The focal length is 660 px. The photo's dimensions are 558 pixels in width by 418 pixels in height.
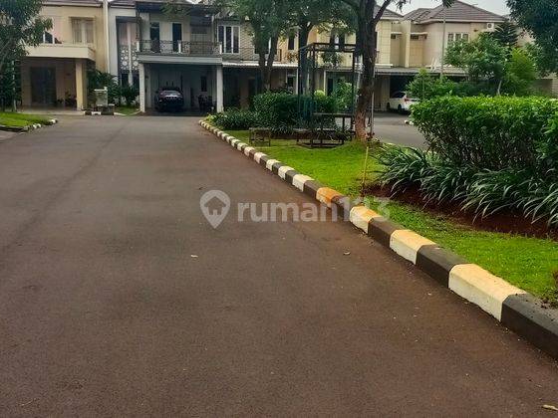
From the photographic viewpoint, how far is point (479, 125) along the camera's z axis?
780 centimetres

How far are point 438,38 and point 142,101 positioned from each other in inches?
832

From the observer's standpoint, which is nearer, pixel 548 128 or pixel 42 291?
pixel 42 291

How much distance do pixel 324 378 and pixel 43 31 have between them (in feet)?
91.9

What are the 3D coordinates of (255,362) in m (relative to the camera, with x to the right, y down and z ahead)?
(-0.13, 0.88, 3.80)

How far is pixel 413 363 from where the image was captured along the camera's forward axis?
382cm

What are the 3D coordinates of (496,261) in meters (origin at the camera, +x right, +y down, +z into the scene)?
(1.80, 0.43, 5.44)

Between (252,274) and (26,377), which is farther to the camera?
(252,274)

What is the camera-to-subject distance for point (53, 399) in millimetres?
3341

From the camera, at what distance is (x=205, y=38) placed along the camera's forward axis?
1739 inches

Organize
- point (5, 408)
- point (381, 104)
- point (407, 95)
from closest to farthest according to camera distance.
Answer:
point (5, 408) < point (407, 95) < point (381, 104)

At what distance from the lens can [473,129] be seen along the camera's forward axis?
26.0 feet

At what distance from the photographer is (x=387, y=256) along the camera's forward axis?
6340 millimetres

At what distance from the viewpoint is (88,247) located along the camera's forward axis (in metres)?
6.46

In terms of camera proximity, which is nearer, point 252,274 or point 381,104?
point 252,274

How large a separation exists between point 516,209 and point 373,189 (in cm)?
268

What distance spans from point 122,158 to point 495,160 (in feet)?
30.3

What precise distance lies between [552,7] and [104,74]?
35215mm

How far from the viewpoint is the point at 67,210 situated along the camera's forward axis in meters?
8.41

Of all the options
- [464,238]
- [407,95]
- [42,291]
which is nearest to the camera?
[42,291]

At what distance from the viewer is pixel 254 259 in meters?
6.14

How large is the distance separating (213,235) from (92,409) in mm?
3921

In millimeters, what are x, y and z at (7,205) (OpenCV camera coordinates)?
(-3523, -45, 8712)
